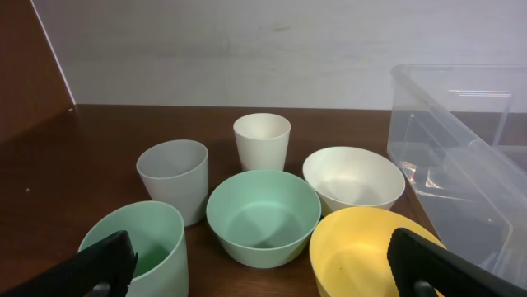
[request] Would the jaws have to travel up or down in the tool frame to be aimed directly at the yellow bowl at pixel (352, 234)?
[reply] Go down.
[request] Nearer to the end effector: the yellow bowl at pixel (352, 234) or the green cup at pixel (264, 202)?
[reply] The closer one is the yellow bowl.
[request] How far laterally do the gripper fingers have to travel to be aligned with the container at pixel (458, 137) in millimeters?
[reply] Around 169 mm to the right.
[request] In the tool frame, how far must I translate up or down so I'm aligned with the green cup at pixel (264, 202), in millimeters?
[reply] You'd move 137 mm down.
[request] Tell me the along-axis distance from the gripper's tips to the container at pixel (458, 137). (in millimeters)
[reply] About 141 mm along the axis.
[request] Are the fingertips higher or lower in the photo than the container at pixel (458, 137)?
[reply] In the photo, the fingertips appear lower than the container at pixel (458, 137).
